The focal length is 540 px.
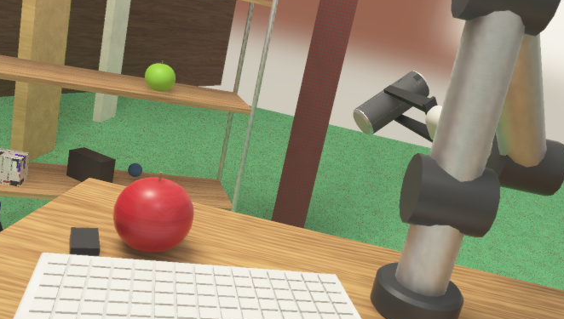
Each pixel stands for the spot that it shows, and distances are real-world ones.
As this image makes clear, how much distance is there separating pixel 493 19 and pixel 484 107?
8.1 centimetres

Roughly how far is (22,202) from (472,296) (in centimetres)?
188.5

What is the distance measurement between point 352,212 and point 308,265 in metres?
2.133

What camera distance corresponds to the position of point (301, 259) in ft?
2.124

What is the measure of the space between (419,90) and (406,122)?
5.8cm

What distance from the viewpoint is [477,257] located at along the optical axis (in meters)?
2.499

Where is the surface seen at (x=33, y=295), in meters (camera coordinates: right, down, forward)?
(-0.204, 0.112, 0.454)

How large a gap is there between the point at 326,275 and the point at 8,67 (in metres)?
1.154

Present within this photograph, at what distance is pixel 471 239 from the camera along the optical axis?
271.5 centimetres

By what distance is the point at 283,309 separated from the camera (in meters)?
0.503

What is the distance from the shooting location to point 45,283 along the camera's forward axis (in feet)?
1.536

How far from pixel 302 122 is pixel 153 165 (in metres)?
1.163

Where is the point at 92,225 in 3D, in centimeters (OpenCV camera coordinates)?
(-21.5, 7.5, 62.4)

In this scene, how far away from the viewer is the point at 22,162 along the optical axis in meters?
1.449

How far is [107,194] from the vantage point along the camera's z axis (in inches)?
28.25

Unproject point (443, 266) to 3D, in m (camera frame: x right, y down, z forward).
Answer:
(0.163, 0.109, 0.539)

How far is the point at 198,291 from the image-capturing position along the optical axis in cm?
50.4

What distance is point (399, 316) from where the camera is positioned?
540mm
